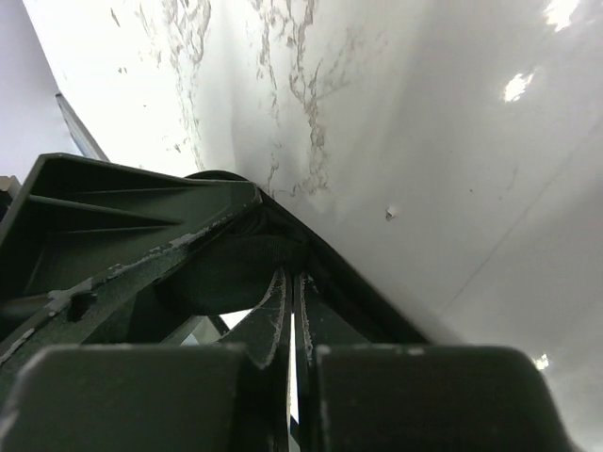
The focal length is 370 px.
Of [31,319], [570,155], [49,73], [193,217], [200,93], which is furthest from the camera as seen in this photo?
[49,73]

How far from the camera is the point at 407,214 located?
0.099 metres

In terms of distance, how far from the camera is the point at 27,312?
0.314 feet

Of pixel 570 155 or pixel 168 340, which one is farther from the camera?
pixel 168 340

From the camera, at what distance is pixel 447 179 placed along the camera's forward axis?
0.278 ft

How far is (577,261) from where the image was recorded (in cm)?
7.0

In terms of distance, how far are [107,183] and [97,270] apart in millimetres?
41

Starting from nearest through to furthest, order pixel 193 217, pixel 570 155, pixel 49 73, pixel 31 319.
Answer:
pixel 570 155 → pixel 31 319 → pixel 193 217 → pixel 49 73

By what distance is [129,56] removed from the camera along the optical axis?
224mm

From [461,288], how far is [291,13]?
0.287 ft

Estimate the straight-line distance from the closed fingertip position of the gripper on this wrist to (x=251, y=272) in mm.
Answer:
19

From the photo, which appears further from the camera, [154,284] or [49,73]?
[49,73]

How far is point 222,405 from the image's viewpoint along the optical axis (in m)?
0.032

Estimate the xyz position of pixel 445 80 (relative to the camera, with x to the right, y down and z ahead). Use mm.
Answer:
(30, -30, 75)

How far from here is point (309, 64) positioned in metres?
0.104

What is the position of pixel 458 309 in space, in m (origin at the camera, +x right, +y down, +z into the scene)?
(0.043, 0.022, 0.099)

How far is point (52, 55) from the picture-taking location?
44.4 cm

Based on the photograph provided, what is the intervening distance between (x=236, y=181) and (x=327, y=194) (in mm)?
49

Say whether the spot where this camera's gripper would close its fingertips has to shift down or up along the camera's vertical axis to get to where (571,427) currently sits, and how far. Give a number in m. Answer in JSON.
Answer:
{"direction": "down", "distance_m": 0.027}

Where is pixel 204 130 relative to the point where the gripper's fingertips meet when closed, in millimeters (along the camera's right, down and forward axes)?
(-45, -68, 32)

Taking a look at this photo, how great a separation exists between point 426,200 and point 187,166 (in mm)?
169

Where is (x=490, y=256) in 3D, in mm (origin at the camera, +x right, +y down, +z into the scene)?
(44, 7, 84)

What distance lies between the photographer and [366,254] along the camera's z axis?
0.121 metres

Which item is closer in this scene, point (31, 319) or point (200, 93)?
point (31, 319)

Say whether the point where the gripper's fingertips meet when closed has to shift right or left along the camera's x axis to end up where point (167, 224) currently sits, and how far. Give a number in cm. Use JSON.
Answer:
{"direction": "left", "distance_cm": 4.7}

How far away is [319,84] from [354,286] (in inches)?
2.68
